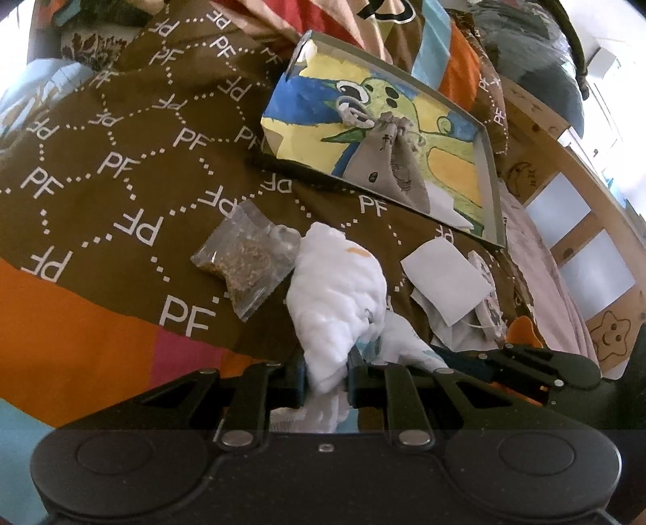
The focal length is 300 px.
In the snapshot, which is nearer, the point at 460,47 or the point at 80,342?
the point at 80,342

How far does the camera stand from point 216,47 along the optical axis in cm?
26.5

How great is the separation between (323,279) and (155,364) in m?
0.104

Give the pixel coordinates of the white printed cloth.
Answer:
(338,291)

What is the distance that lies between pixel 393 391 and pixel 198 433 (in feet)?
0.174

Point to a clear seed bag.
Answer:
[246,258]

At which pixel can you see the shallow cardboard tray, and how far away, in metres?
(490,161), 0.440 metres

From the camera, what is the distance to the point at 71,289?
131 millimetres

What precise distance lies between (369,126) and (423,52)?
228 mm

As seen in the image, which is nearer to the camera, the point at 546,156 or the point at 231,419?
the point at 231,419

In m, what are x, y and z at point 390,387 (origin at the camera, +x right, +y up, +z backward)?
(0.019, -0.032, -0.082)

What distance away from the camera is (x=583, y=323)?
0.402 m

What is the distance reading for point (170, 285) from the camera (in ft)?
0.570

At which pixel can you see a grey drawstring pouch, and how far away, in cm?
[387, 161], 31.2 cm

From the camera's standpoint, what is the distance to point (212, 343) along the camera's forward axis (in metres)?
0.168

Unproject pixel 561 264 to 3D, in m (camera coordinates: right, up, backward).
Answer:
(0.536, 0.030, -0.535)

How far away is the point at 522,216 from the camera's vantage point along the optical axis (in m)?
0.565

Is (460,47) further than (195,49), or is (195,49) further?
(460,47)

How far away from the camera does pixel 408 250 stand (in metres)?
0.293

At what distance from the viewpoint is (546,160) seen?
57.6 cm

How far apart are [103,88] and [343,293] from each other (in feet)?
1.096
